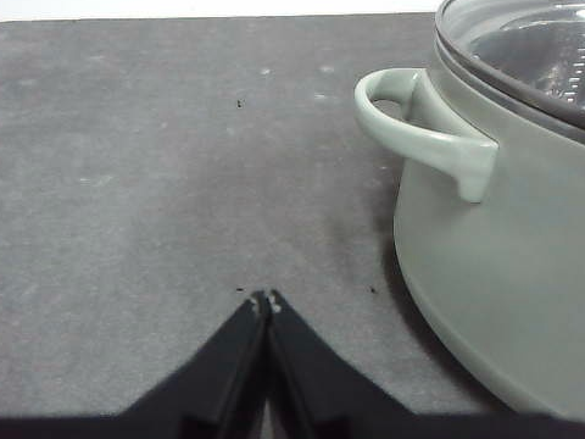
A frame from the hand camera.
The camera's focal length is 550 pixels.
> Which one is more in the foreground, the point at <469, 399> or the point at <527, 350>?
The point at <527, 350>
> What's the camera's distance to the point at <562, 83>? Answer in centimeters. No need to be exact.
32 centimetres
> For this image, determine the depth of the point at <366, 1>. Answer in centimeters. No need to be exact.
74 centimetres
> I'd like to know which is nearer the camera: the point at <32, 311> or the point at <3, 161>.
The point at <32, 311>
> Tell me the distance from the camera to the point at <283, 198>. Answer in centimeters. No need to be exact.
38 centimetres
